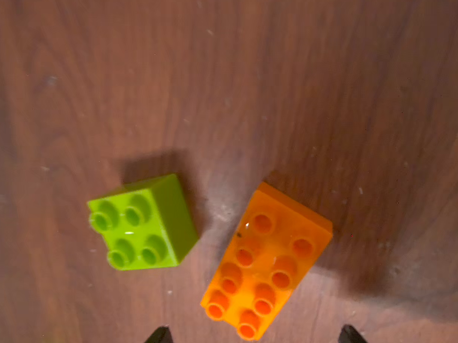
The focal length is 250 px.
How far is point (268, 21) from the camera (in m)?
0.08
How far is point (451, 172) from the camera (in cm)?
8.2
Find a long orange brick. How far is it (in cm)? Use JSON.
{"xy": [268, 262], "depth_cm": 9.9}
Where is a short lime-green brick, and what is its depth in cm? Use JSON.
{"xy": [142, 222], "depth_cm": 9.5}
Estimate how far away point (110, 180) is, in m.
0.12
